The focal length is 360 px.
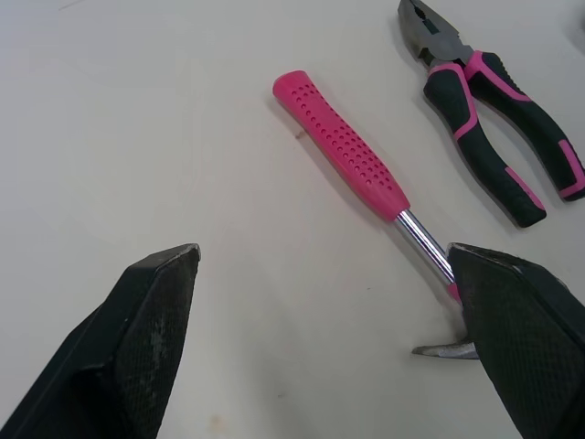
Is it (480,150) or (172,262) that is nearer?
(172,262)

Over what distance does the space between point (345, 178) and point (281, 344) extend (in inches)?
3.59

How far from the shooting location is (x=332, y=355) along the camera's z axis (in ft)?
0.554

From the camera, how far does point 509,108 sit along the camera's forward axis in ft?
0.664

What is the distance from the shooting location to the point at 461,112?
0.651 feet

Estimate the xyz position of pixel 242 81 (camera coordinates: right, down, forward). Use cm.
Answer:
(-3.2, -8.5, 22.2)

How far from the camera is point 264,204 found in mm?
196

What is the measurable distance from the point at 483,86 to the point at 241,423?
0.219 m

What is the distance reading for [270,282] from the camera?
18.0 centimetres

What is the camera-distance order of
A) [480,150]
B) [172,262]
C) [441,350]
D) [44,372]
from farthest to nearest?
[480,150] → [441,350] → [172,262] → [44,372]

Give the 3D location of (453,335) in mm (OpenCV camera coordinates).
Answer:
(76, 55, 171)

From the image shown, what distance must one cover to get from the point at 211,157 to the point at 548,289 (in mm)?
175

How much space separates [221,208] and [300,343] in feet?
0.265

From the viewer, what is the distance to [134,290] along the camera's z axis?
2.64 inches

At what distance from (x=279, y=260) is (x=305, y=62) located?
0.127m

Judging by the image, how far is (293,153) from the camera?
0.205m

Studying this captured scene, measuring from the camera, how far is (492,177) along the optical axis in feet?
0.615

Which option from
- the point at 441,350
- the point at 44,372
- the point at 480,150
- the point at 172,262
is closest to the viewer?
the point at 44,372

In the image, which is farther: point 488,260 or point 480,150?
point 480,150

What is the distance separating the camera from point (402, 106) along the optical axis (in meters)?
0.214

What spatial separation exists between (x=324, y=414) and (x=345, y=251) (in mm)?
76

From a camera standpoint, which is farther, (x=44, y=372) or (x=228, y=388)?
(x=228, y=388)

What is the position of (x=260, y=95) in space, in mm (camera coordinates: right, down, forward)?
(-21, -75, 218)
